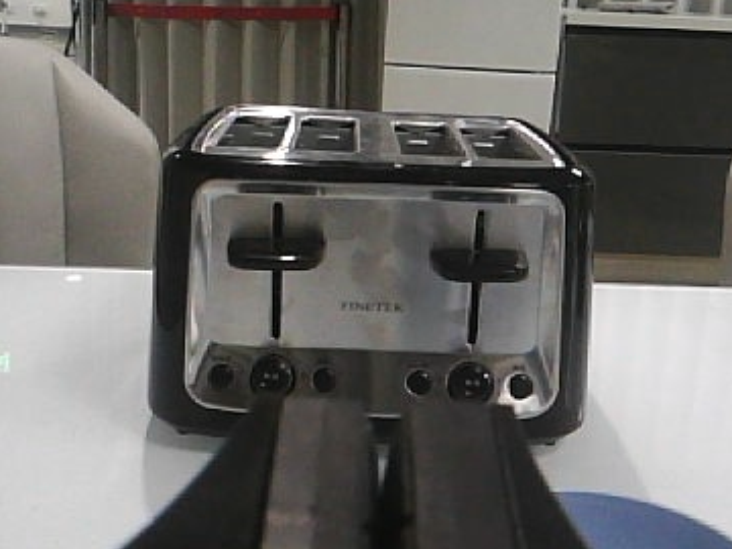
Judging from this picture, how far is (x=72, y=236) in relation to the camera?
5.562 feet

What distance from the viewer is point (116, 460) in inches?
22.82

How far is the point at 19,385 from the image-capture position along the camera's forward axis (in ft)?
2.212

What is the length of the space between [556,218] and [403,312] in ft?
0.334

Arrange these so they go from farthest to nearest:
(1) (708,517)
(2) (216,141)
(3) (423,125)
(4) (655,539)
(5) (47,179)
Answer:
(5) (47,179)
(3) (423,125)
(2) (216,141)
(1) (708,517)
(4) (655,539)

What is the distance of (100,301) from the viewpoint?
84.6cm

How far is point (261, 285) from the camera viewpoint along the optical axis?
56.7 centimetres

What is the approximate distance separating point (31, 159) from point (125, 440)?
1129 mm

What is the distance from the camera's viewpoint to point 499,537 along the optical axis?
90 millimetres

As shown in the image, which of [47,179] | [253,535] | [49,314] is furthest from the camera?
[47,179]

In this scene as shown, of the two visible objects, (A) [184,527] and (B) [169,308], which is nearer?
(A) [184,527]

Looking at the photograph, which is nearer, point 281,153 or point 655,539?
point 655,539

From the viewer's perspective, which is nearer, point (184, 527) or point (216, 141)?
point (184, 527)

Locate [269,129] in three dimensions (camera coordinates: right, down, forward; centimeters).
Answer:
(-6.4, -9.6, 65.6)

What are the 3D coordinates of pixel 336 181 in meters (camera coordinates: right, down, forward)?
(-0.016, -0.051, 0.551)

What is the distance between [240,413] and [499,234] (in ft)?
0.592

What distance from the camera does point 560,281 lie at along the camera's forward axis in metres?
0.568

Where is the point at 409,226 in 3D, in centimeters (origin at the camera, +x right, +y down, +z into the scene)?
(2.5, -2.7, 55.9)

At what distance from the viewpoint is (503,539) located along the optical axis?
89mm

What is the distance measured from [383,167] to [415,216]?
33 mm

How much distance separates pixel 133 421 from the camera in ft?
2.057

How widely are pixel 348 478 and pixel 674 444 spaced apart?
0.571 m

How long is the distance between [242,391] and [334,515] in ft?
1.614
